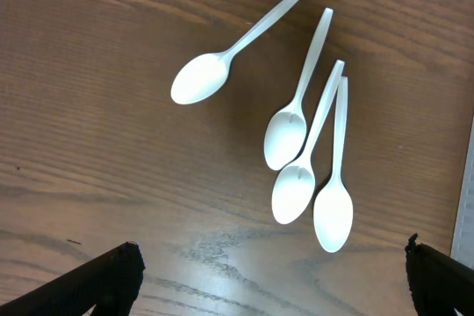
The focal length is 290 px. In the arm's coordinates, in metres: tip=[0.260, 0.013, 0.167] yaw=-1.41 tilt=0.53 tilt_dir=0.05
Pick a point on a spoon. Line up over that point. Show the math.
Spoon: at (202, 75)
Where the gripper would land: (258, 205)
Offset right in the picture ≈ -0.053 m
Offset up in the picture ≈ 0.122 m
Picture right, in the arm's axes = (cos(yaw), sin(yaw)) = (cos(-1.41), sin(-1.41)) = (0.160, -0.987)
Picture up, in the arm's axes = (-sin(yaw), cos(yaw)) = (0.987, 0.160)
Move = offset right · picture right + offset up · picture up = -0.053 · (0.160, -0.987) + 0.122 · (0.987, 0.160) = (0.112, 0.072) m
Target = tip + move = (0.260, 0.013) + (0.112, 0.072) = (0.372, 0.085) m
Length of the move = √(0.112² + 0.072²) = 0.133 m
Lined up before moving (within 0.02 m)? 0.133 ≥ 0.02, so no
